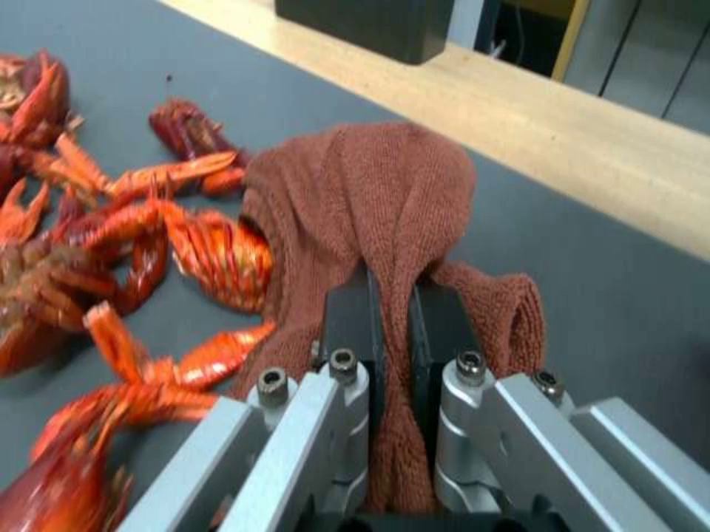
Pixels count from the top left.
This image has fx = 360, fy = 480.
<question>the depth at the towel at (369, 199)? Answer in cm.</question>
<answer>Maybe 14.0 cm.</answer>
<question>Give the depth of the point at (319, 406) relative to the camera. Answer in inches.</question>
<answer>Somewhere near 2.8 in.</answer>
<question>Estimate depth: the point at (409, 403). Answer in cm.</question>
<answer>The camera is 10.0 cm from the point at (409, 403).</answer>
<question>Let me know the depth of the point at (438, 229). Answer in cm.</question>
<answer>About 12.8 cm.</answer>
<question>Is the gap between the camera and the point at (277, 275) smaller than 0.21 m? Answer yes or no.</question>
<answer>yes</answer>
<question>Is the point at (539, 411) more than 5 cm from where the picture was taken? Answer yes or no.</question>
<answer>yes</answer>
